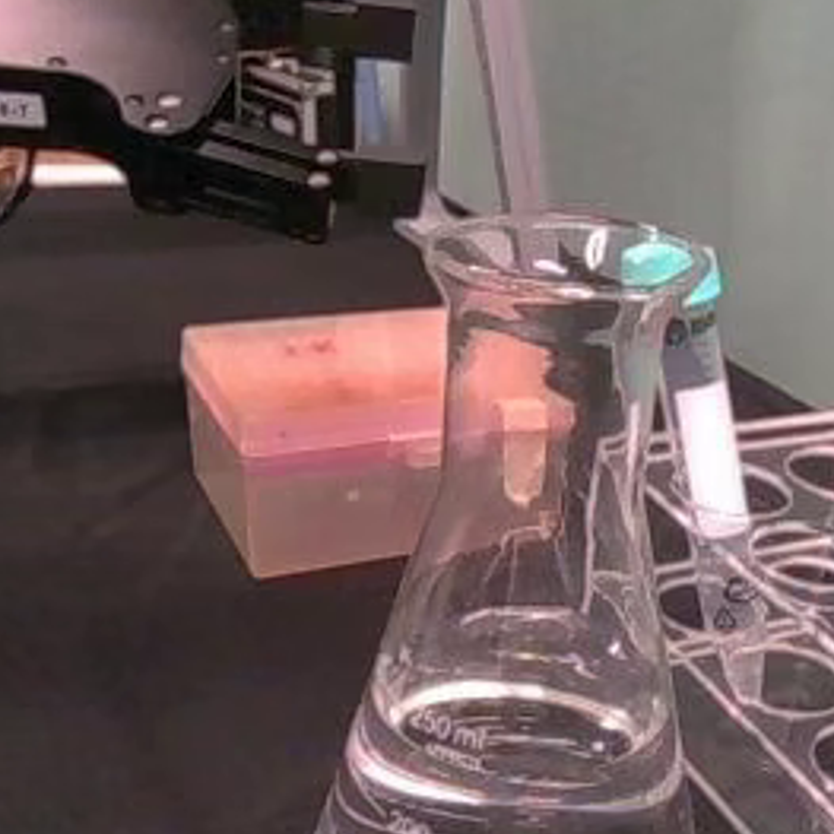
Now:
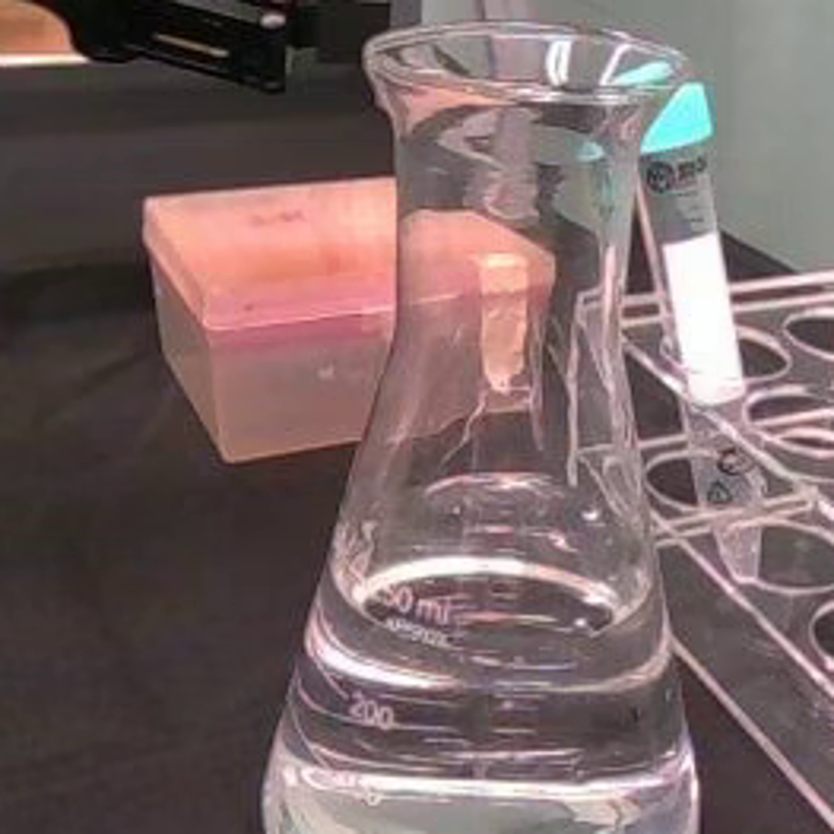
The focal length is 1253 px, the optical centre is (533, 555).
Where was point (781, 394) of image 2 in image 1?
[783, 530]
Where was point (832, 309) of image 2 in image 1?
[830, 447]
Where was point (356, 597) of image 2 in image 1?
[394, 718]
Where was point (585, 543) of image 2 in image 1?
[604, 672]
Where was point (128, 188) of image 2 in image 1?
[163, 311]
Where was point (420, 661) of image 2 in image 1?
[452, 777]
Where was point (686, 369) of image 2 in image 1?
[695, 505]
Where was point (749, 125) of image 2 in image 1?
[749, 250]
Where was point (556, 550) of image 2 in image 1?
[578, 677]
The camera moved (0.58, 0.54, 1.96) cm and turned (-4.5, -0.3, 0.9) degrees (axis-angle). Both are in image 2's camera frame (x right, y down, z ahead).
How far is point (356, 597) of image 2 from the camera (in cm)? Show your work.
Same point in image 1: (394, 718)
Lens distortion: small
With the camera's turn undone = (394, 718) rotated by (4.5, 0.3, -0.9) degrees = (403, 621)
Disparity in x = 403 - 356 = 47 px
Pixels from centre = 403 - 533 = -130 px
Depth = (focal length * move right - pixels from centre * move ahead) / disparity = (1253 * 0.58 - (-130) * 1.96) / 47 = (726.74 - (-254.8)) / 47 = 981.54 / 47 = 20.9 cm
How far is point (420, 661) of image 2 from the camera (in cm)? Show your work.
Same point in image 1: (452, 777)
Lens distortion: small
With the camera's turn undone = (452, 777) rotated by (4.5, 0.3, -0.9) degrees = (462, 678)
Disparity in x = 462 - 420 = 42 px
Pixels from centre = 462 - 533 = -71 px
Depth = (focal length * move right - pixels from centre * move ahead) / disparity = (1253 * 0.58 - (-71) * 1.96) / 42 = (726.74 - (-139.16)) / 42 = 865.9 / 42 = 20.6 cm
